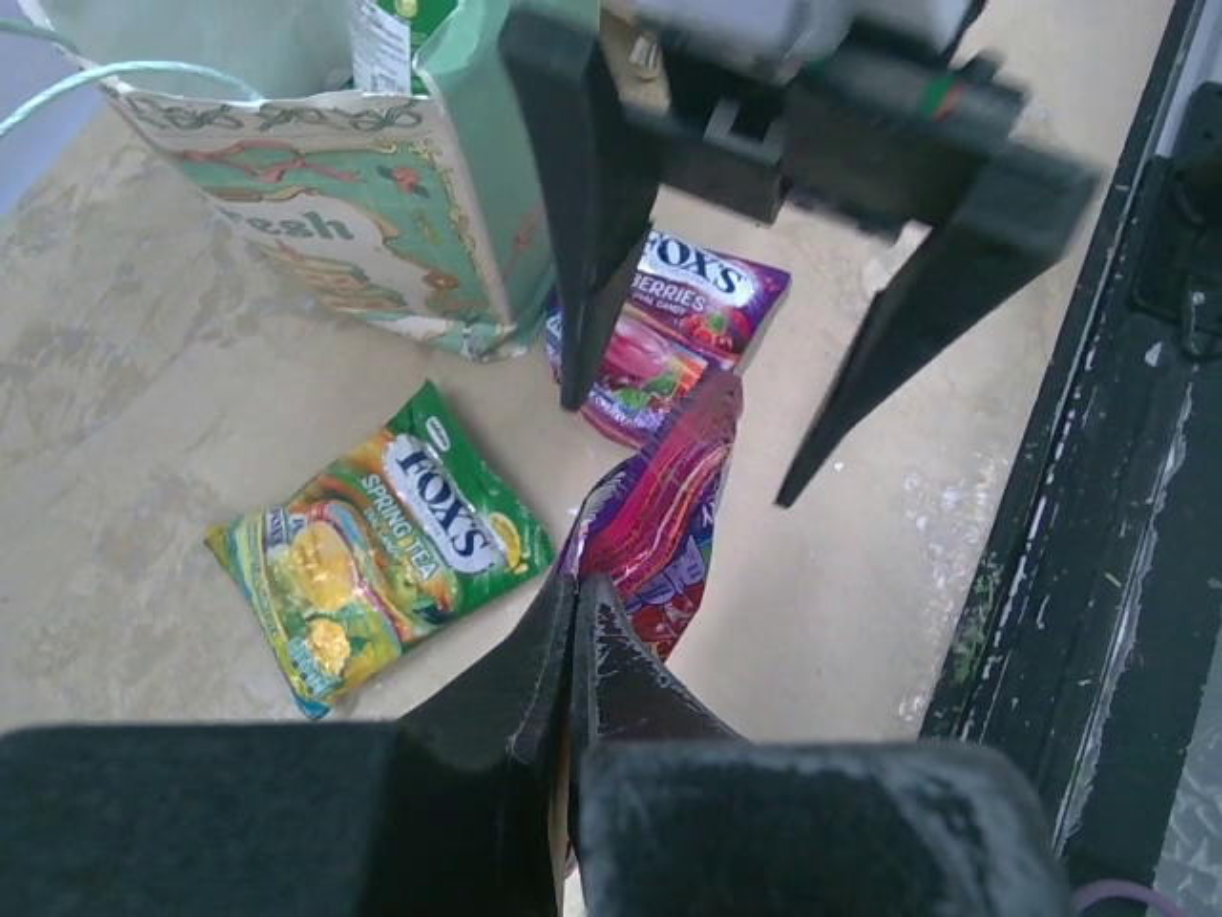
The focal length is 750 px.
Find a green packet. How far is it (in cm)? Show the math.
Location: (405, 535)
Edges: (260, 624), (491, 472)
Size in pixels = sqrt((491 - 260)^2 + (624 - 472)^2) = 277 px
True size ≈ 15.2 cm
Depth = focal length * true size / size in pixels = 750 * 15.2 / 277 = 41.2 cm
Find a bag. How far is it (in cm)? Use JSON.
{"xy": [396, 201], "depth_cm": 32.3}
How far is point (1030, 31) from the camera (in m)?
0.559
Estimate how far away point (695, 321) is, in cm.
45.3
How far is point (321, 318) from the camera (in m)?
0.497
